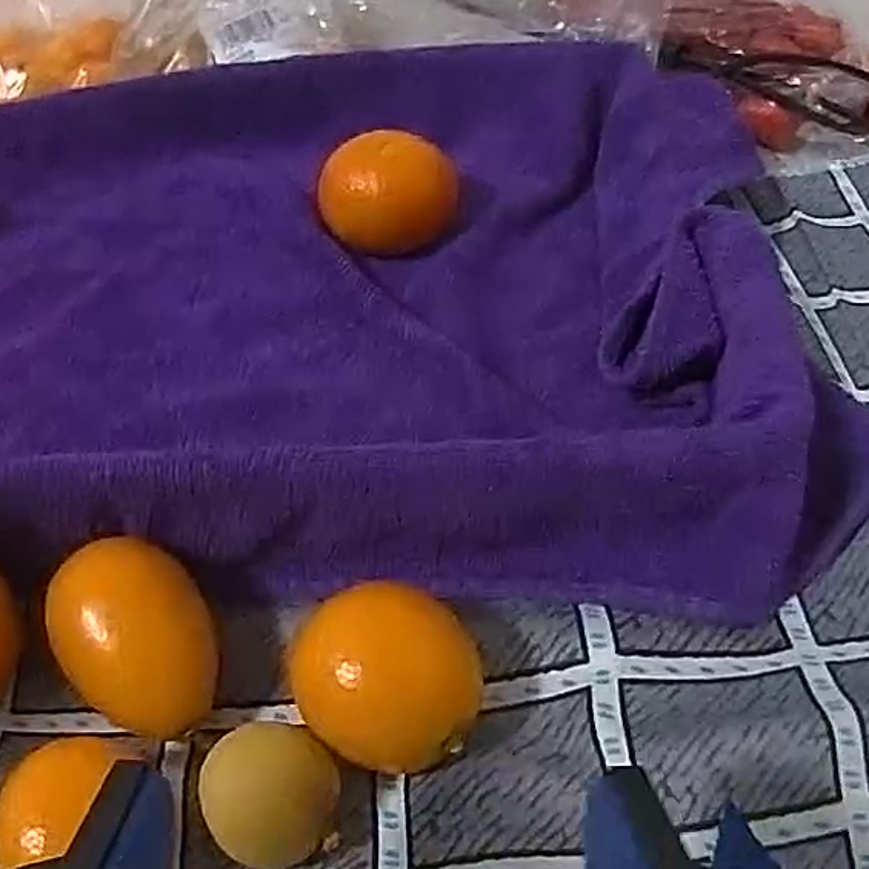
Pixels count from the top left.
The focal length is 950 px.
- What's the 3D distance the towel at (569,403) to the small orange at (389,194), in mm?
= 83
- Judging by the image, how wide do you think the small orange at (389,194) is, in mm?
= 41
- i need the depth for the small orange at (389,194)
I need it in mm.
= 253
- Estimate how far from the lens the towel at (569,403) is. I need it in mm.
= 222
